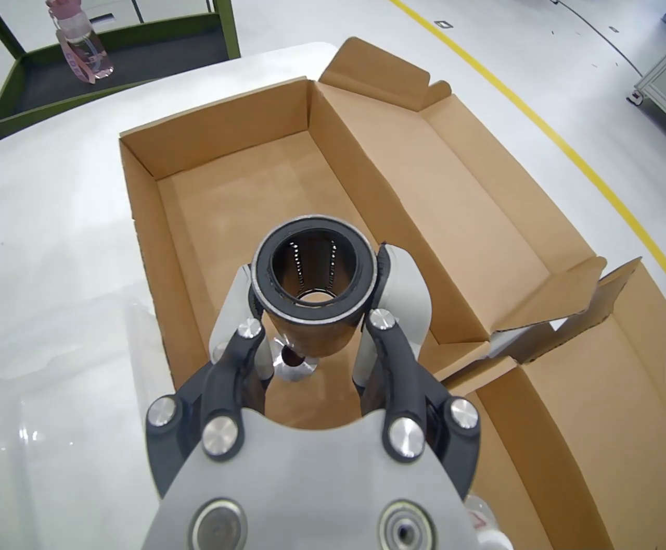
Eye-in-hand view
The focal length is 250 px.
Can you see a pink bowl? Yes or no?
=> No
Locate the metal sleeve and estimate the distance from the camera (inches).
=> (311, 327), 3.9in
Okay, pixel (114, 202) versus pixel (163, 238): which one's closer to the camera?
=> Pixel (163, 238)
